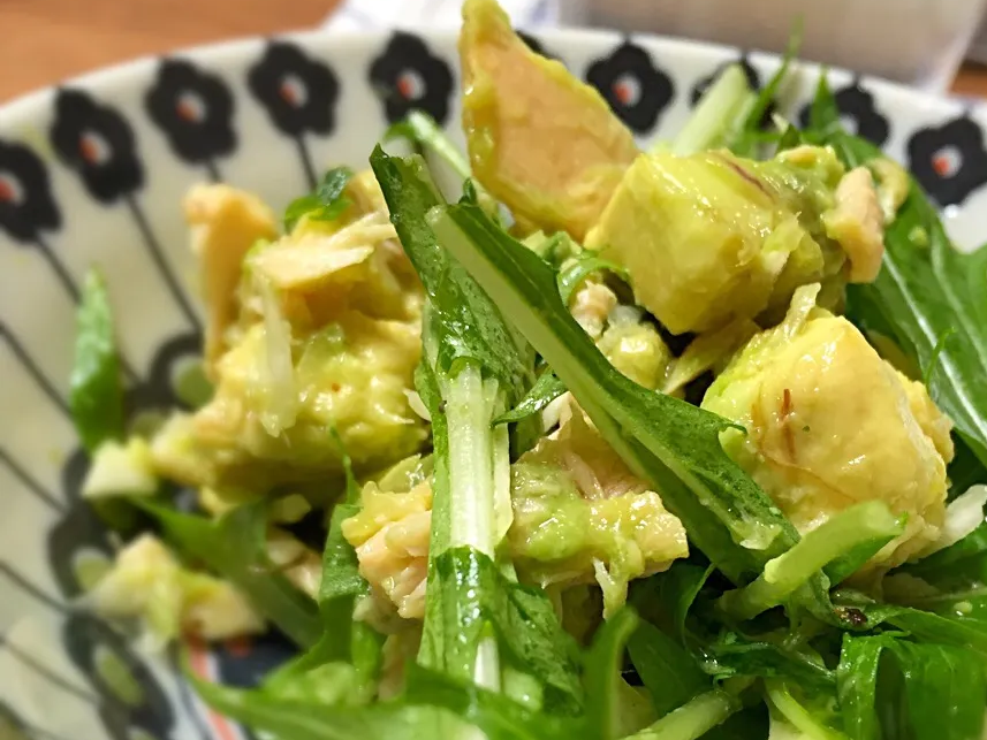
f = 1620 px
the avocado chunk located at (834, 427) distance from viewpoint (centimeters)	16.3
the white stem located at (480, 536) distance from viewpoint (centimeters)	15.6
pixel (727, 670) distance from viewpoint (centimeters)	16.3
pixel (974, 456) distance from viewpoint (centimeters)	18.8
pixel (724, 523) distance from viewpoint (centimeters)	16.1
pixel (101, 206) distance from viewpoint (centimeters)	20.7
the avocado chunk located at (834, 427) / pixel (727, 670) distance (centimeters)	2.7
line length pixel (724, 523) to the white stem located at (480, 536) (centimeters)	2.5
